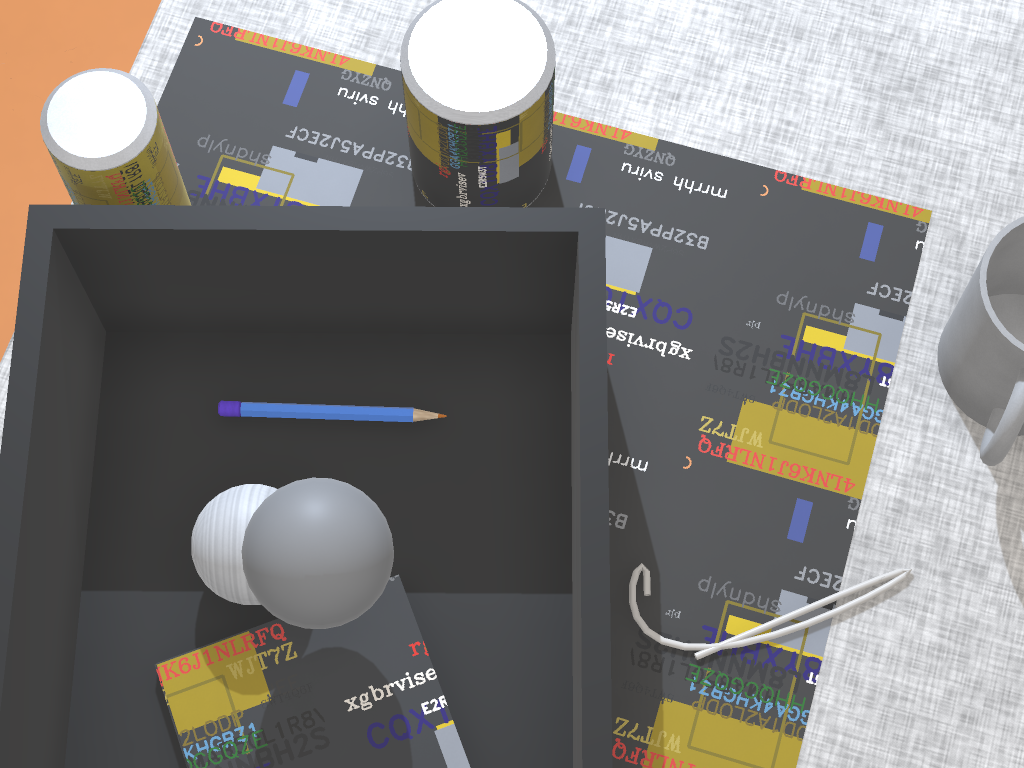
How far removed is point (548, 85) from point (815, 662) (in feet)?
0.989

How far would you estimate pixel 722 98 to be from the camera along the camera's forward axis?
0.997m

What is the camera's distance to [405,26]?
1.014 meters

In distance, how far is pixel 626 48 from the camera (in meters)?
1.009

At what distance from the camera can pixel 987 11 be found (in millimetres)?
1017

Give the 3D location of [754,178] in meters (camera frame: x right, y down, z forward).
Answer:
(0.128, -0.108, 0.979)

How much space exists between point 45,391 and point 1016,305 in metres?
0.482

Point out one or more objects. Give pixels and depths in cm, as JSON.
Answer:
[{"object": "mug", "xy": [986, 346], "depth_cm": 86.7}]

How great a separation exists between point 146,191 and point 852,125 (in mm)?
376

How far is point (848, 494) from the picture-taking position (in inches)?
35.98

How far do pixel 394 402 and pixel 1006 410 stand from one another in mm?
296

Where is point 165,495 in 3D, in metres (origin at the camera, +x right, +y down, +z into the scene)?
(-0.170, 0.055, 0.911)

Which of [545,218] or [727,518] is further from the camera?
[727,518]

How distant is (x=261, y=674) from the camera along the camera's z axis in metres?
0.868

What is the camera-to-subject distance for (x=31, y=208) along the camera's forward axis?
0.838 metres

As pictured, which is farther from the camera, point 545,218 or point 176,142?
point 176,142

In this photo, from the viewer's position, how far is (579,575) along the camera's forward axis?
2.600 ft

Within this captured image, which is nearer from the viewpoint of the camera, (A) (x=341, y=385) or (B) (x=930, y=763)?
(B) (x=930, y=763)
